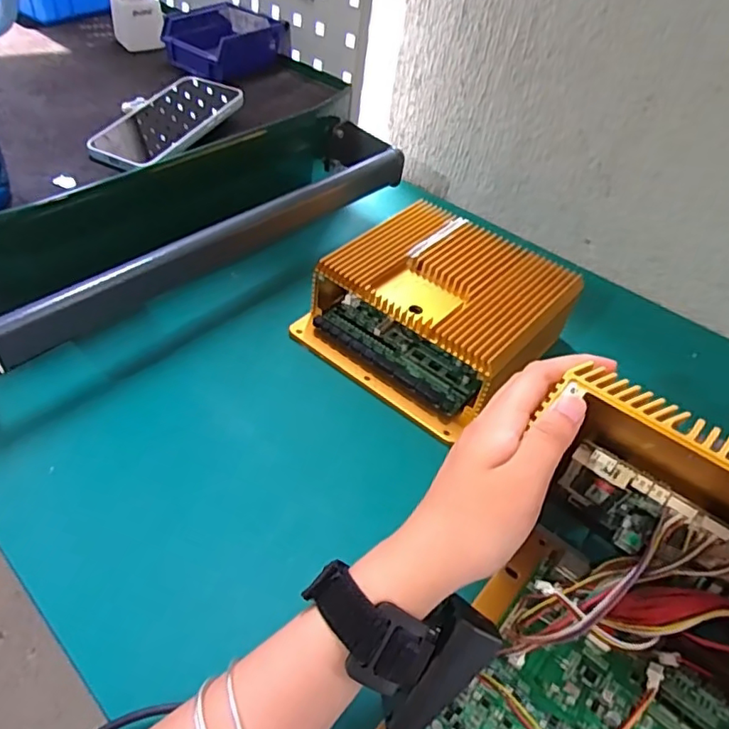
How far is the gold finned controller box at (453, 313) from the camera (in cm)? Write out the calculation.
Edges: (345, 243), (523, 366)
True size ≈ 19.7 cm
Size in pixels = √((523 − 345)² + (366 − 243)²) = 216 px
Focal length ≈ 560 px
Distance from the camera = focal length × true size / size in pixels = 560 × 19.7 / 216 = 51.1 cm
